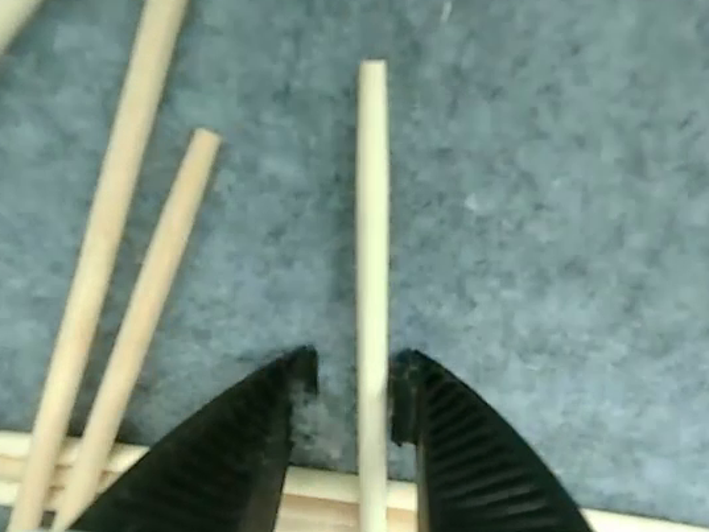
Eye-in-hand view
range to point [483, 58]:
3.9 inches.
real distance point [304, 375] to point [267, 25]:
2.5 inches.
camera-to-point [304, 375] distance:
4.6 inches.
point [267, 25] range from camera:
3.8 inches.
point [483, 58] to point [50, 252] dist:
3.4 inches.
